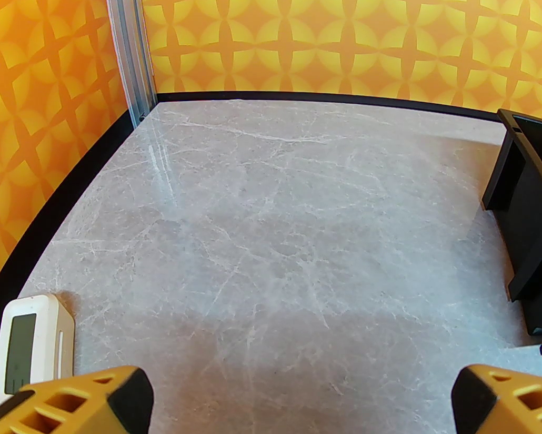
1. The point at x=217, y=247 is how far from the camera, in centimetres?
~24.9 cm.
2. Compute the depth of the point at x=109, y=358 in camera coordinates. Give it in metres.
~0.187 m.
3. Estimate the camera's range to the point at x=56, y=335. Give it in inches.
~6.8 in.
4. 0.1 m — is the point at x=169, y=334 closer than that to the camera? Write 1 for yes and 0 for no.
0
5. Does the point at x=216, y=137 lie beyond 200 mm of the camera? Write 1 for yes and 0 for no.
1
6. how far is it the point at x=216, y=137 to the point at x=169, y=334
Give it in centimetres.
~22.0 cm.
